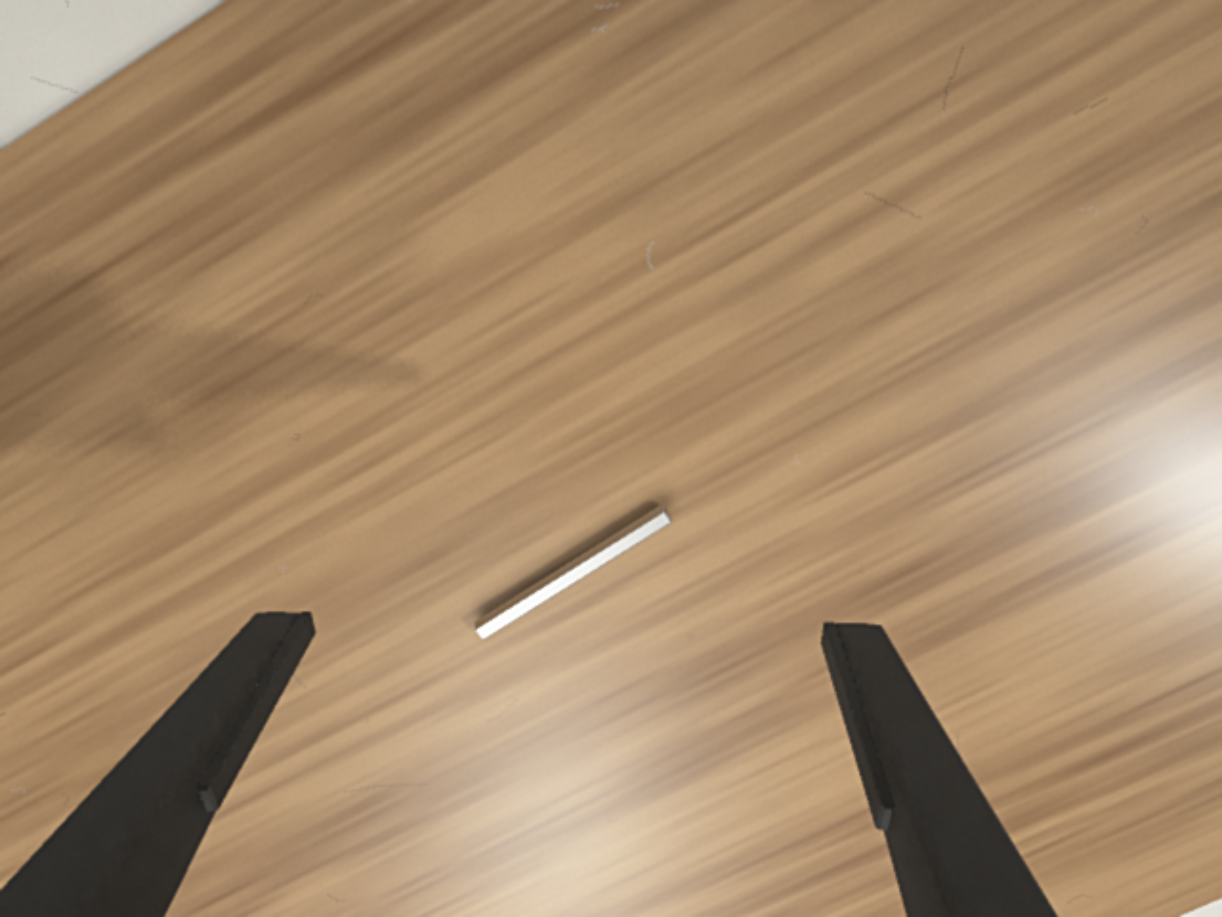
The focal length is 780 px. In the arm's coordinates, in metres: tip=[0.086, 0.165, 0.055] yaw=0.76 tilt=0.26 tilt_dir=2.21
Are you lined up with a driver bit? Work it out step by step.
Driver bit: pixel (573, 572)
Going straight down, the gripper lands at: (585, 476)
Offset right in the picture ≈ -0.003 m
Offset up in the picture ≈ -0.023 m
Picture right, in the arm's axes = (cos(yaw), sin(yaw)) = (cos(0.76), sin(0.76)) = (0.725, 0.689)
Picture up, in the arm's axes = (-sin(yaw), cos(yaw)) = (-0.689, 0.725)
Move = offset right × picture right + offset up × picture up = -0.003 × (0.725, 0.689) + (-0.023) × (-0.689, 0.725) = (0.014, -0.019) m
Target = tip + move = (0.086, 0.165) + (0.014, -0.019) = (0.100, 0.146) m
Length of the move = √(0.014² + (-0.019)²) = 0.024 m
Lined up (within 0.02 m)? 0.024 ≥ 0.02, so no
